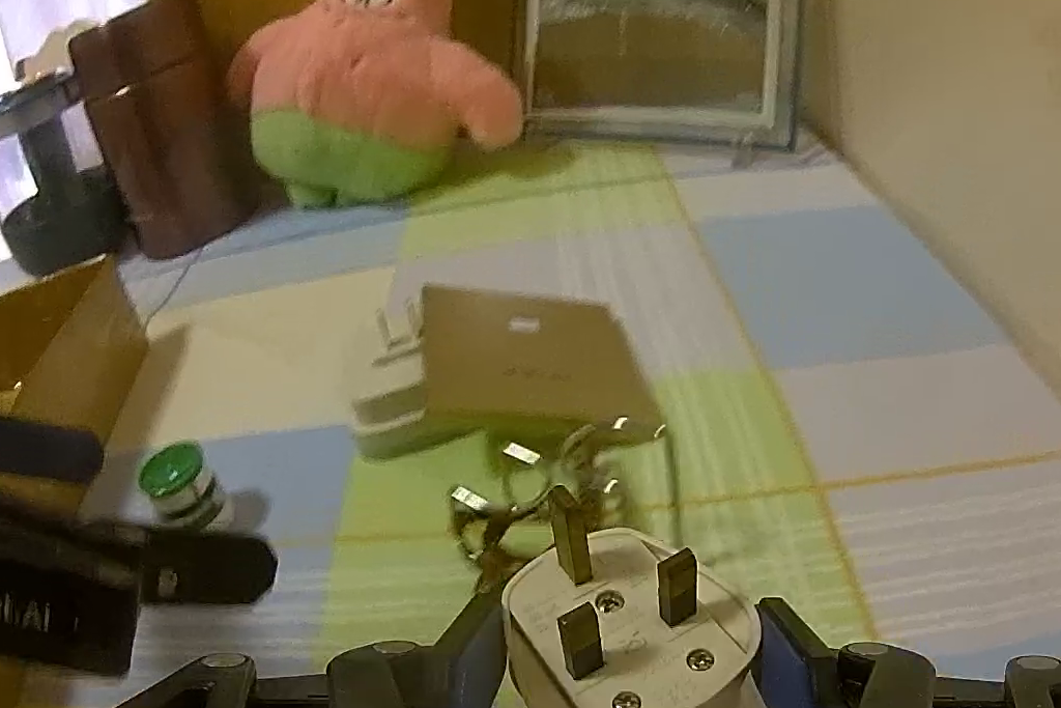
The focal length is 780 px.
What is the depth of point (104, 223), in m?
0.509
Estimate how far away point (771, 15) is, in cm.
45.0
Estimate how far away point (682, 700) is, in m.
0.122
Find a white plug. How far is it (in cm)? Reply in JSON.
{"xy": [628, 644], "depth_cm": 13.0}
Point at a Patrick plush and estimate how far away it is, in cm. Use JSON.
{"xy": [357, 91], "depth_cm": 44.0}
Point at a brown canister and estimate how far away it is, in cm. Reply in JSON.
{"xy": [173, 143], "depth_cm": 46.7}
